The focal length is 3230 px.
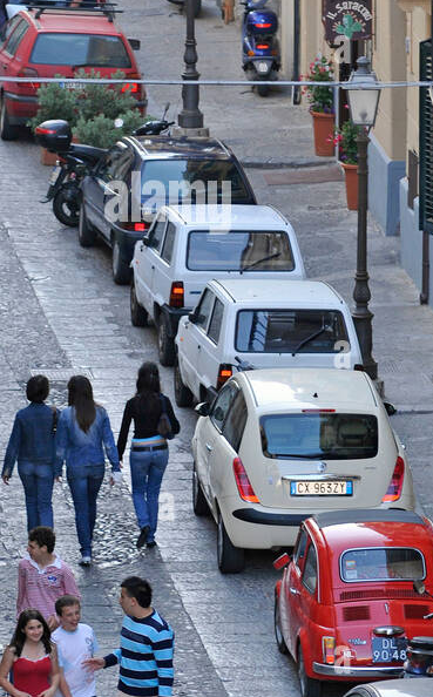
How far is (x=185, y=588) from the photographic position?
75.6ft

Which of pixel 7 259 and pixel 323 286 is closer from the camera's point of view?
pixel 323 286

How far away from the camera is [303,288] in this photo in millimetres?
26244

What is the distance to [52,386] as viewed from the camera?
2744 cm

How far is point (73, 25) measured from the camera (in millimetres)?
35644

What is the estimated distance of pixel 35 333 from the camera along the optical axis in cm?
2908

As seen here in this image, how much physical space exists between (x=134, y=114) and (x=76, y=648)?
15.1m

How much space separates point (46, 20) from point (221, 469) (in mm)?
13479

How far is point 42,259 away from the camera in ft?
104

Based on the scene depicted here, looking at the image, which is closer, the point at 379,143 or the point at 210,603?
the point at 210,603

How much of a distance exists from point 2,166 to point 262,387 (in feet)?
40.3

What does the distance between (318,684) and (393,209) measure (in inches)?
490

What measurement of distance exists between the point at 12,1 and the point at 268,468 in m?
16.6

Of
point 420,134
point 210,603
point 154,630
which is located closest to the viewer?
point 154,630

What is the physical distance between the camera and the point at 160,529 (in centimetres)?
2440

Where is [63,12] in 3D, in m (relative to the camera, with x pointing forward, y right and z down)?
(36.26, -1.72, -3.78)

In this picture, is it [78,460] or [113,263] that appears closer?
[78,460]

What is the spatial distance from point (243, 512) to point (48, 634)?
4.12 meters

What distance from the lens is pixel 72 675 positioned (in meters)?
18.7

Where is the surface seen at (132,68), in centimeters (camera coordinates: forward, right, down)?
(3561, -93, -309)

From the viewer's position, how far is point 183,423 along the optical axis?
88.0ft

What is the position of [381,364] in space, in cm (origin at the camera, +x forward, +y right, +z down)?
(2801, 143, 14)

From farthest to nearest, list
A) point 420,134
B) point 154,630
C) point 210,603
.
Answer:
1. point 420,134
2. point 210,603
3. point 154,630
